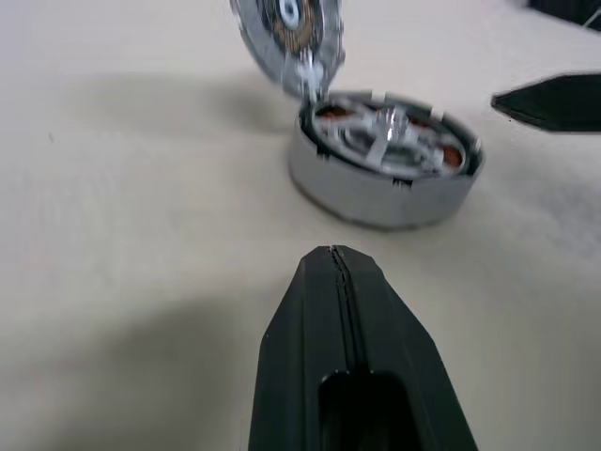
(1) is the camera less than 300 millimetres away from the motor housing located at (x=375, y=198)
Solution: yes
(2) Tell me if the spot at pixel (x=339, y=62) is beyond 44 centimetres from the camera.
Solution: no
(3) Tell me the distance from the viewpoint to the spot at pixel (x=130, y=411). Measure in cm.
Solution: I'd say 9.9 centimetres.
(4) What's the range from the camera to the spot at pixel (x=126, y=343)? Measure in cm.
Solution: 11.2 centimetres, roughly.
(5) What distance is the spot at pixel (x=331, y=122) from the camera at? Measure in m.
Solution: It's roughly 0.189 metres from the lens.
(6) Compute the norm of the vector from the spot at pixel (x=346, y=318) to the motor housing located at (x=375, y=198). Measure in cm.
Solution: It comes to 9.6 centimetres.
